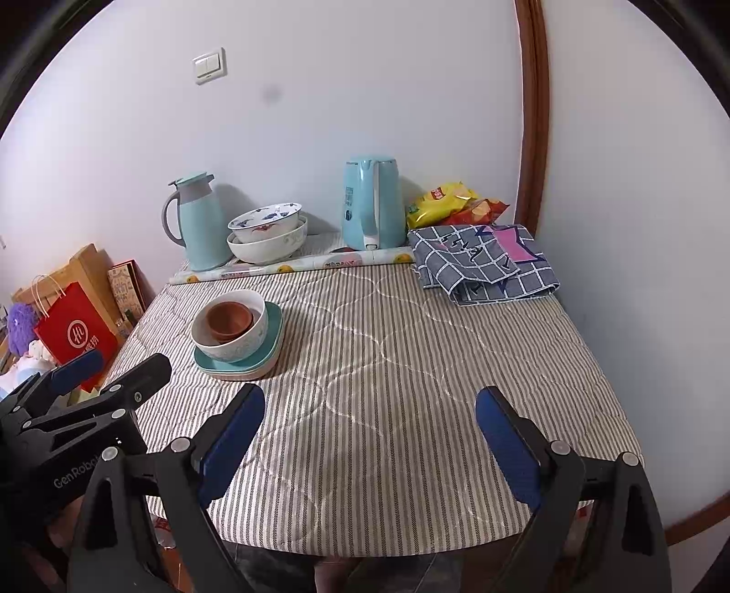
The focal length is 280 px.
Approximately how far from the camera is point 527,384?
33.2 cm

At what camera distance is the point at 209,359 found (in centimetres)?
36.0

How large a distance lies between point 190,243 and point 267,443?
53.0cm

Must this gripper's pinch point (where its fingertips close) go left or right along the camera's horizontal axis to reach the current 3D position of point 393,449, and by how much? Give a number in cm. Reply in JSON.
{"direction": "right", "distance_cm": 2.3}

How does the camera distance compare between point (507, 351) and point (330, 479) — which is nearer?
point (330, 479)

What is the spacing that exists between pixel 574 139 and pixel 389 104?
1.443ft

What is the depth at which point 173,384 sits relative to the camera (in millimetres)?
361

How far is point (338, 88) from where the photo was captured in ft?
1.643

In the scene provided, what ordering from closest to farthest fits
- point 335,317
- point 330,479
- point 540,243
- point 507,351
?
point 330,479 → point 507,351 → point 335,317 → point 540,243

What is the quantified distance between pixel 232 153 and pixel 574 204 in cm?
84.1

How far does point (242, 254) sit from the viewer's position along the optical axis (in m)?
0.554

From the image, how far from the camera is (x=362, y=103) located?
1.735ft

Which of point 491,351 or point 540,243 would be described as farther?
point 540,243

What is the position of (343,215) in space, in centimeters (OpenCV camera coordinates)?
(-6.0, -20.9, 59.0)

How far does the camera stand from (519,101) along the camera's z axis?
0.504 metres

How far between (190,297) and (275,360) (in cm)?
34.1

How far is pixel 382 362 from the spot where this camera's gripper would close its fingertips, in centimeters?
25.7

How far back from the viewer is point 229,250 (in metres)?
0.647

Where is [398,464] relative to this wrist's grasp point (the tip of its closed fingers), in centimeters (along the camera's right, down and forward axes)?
(2.9, 13.1, 14.4)

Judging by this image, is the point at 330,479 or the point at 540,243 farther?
the point at 540,243

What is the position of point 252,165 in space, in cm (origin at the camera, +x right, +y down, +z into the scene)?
(-30.4, -37.2, 60.0)

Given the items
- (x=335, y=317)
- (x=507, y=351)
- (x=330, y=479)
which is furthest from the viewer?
(x=335, y=317)

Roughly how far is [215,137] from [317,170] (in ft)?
0.983

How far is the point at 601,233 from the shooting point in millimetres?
415

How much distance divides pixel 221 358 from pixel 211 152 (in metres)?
0.570

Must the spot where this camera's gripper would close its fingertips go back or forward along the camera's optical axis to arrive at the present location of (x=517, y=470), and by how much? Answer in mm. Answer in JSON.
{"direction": "back", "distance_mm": 57}

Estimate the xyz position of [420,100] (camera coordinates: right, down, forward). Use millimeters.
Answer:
(119, -503, 525)
